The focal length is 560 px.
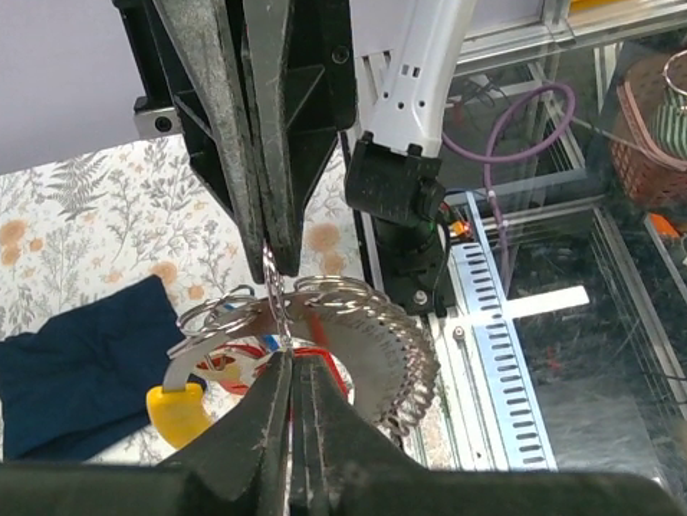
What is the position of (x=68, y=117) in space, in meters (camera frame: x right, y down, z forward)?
(-0.410, -0.210, 0.816)

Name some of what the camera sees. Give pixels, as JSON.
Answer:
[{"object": "yellow-tagged key", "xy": [178, 410]}]

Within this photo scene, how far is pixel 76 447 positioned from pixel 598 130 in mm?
685

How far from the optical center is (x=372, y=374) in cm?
16.0

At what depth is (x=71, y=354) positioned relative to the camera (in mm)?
583

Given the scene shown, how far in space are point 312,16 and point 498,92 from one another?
2.038 feet

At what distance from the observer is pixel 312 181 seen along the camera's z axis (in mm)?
173

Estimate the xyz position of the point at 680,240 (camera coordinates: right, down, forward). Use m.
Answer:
(0.341, -0.017, 0.589)

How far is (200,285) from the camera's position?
0.66 metres

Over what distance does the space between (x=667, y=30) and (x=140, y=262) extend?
2.385 feet

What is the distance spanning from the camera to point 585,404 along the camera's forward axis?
51.6 cm

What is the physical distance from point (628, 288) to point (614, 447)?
0.16 metres

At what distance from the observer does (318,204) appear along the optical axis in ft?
2.26

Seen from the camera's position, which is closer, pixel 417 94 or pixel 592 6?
pixel 417 94

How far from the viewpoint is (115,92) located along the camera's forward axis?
796 mm

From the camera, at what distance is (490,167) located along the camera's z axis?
0.68 m

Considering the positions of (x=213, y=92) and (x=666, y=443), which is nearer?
(x=213, y=92)

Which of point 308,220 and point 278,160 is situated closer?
point 278,160
